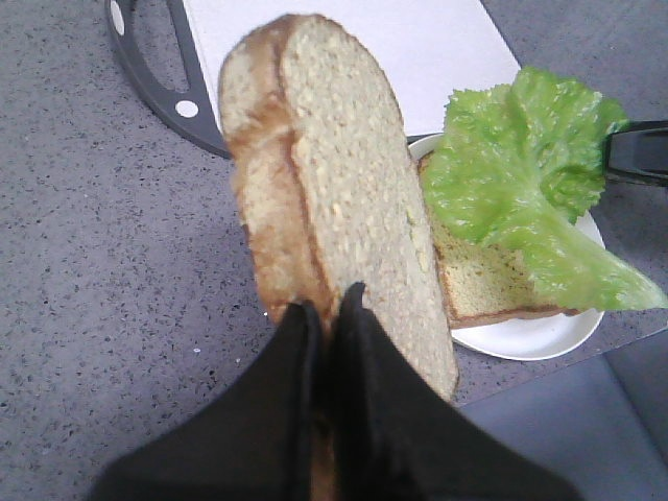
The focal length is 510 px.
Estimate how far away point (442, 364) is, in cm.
18.2
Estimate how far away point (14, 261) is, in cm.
29.8
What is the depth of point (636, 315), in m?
0.394
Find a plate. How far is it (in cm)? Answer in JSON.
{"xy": [546, 338], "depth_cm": 35.6}
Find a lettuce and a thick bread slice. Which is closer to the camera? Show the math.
Lettuce: at (514, 171), depth ≈ 31.5 cm
Thick bread slice: at (326, 185), depth ≈ 13.1 cm
Depths: 13.1 < 31.5
Answer: thick bread slice
